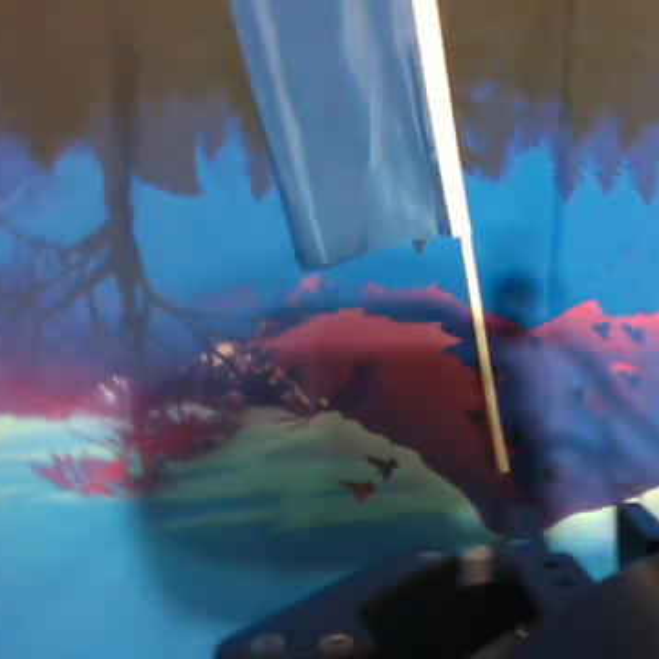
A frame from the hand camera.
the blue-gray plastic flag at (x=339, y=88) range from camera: 43.4 centimetres
